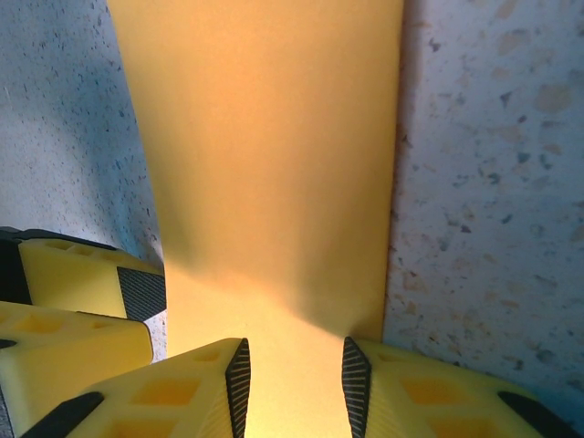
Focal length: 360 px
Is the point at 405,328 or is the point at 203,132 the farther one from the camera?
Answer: point at 203,132
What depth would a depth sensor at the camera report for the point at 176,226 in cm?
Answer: 13.5
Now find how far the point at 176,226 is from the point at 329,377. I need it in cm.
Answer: 7.7
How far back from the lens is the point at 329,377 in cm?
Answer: 10.1
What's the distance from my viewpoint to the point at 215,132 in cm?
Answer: 10.4
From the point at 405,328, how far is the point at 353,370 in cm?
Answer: 1.7
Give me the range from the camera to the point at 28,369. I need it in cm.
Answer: 8.5
